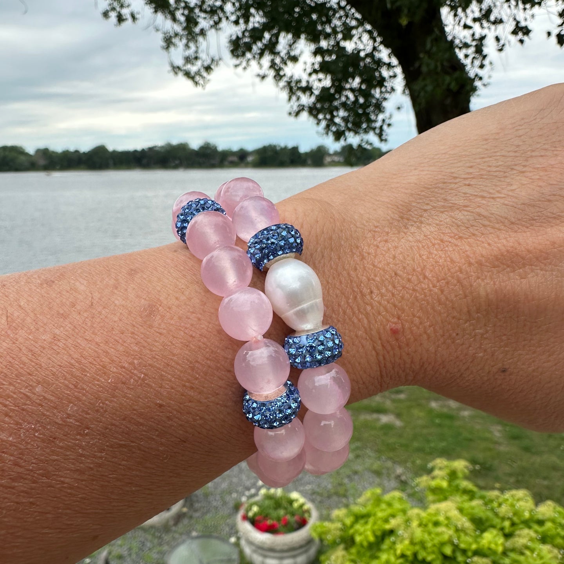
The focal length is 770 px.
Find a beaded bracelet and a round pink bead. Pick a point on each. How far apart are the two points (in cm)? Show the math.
Beaded bracelet: at (256, 320), depth ≈ 15.3 cm
Round pink bead: at (261, 366), depth ≈ 15.1 cm
Gap across the image ≈ 0.9 cm
Depth gap = 15.3 - 15.1 = 0.2 cm
Total distance = √(gap across the image² + depth gap²) = √(0.9² + 0.2²) = 0.9 cm
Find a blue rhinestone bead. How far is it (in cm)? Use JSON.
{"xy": [314, 348], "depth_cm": 15.6}
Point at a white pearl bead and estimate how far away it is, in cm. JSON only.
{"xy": [295, 293], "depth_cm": 15.5}
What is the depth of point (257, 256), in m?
0.161
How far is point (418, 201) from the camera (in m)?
0.177
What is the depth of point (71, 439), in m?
0.141
